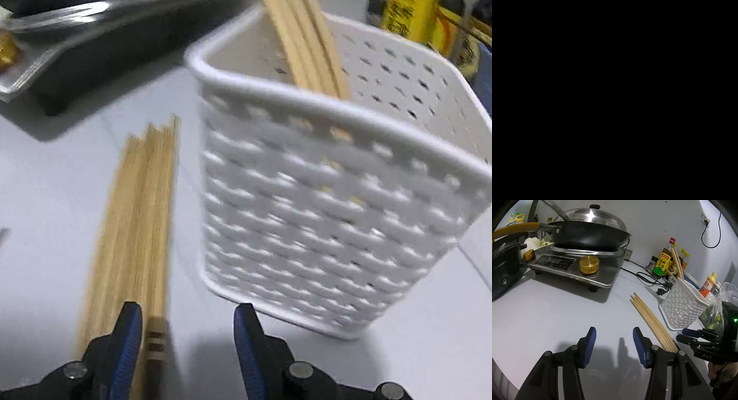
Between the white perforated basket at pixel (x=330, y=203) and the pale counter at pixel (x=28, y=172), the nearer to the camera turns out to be the white perforated basket.
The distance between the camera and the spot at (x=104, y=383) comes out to 6.2 cm.
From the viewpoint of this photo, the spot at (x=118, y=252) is 16.2 cm away.
